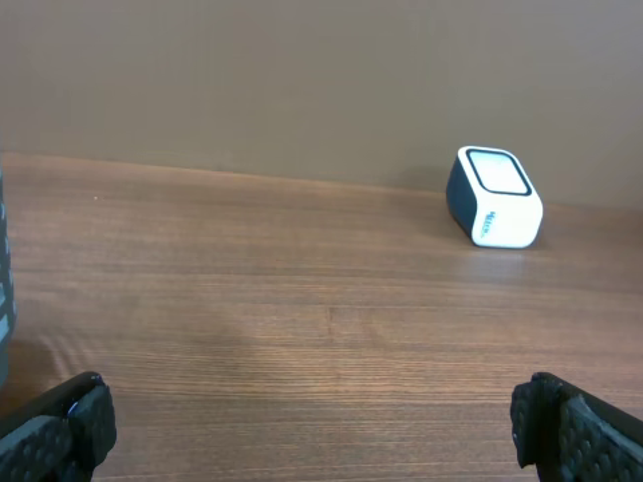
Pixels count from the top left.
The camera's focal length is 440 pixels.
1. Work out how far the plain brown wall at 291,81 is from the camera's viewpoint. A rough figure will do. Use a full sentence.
The plain brown wall at 291,81 is at a depth of 0.56 metres.
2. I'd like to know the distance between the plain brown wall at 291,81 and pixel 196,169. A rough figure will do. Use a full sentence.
The 3D distance between the plain brown wall at 291,81 and pixel 196,169 comes to 0.18 metres.
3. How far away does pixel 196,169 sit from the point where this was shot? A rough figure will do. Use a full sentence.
The z-distance from the camera to pixel 196,169 is 0.60 metres.
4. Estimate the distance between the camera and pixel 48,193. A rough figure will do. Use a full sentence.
The camera's distance to pixel 48,193 comes out to 0.49 metres.
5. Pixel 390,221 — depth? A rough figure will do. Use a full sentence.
Pixel 390,221 has a depth from the camera of 0.56 metres.
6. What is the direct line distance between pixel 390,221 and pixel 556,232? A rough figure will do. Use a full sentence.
The segment joining pixel 390,221 and pixel 556,232 has a length of 0.24 metres.
